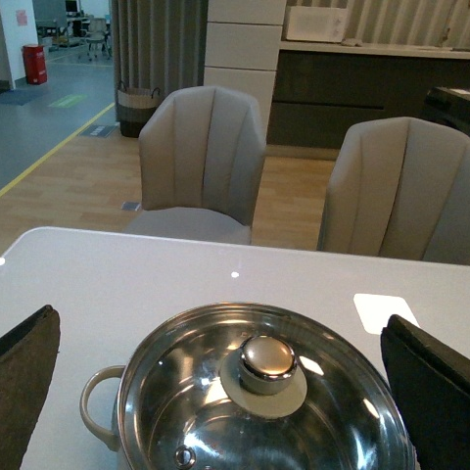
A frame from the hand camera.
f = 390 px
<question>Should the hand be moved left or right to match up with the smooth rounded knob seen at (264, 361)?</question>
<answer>right</answer>
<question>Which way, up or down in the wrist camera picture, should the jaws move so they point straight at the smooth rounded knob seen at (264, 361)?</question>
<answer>down</answer>
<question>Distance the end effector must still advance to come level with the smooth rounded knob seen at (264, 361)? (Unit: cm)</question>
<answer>13.3</answer>
